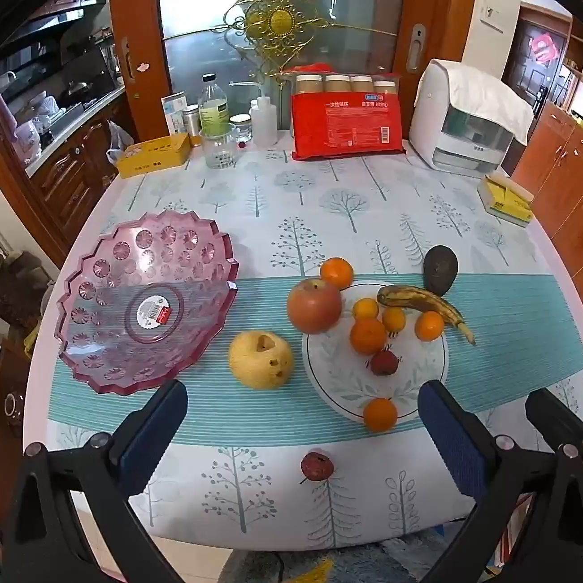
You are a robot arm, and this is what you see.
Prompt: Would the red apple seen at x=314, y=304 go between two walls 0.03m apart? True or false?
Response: false

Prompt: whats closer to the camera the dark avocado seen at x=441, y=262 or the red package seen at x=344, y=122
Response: dark avocado

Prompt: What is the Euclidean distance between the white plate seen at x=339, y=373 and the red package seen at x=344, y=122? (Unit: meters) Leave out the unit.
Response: 0.510

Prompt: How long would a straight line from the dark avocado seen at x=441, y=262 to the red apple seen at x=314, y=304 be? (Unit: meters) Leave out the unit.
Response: 0.205

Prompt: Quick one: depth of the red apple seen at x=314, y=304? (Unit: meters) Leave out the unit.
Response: 0.313

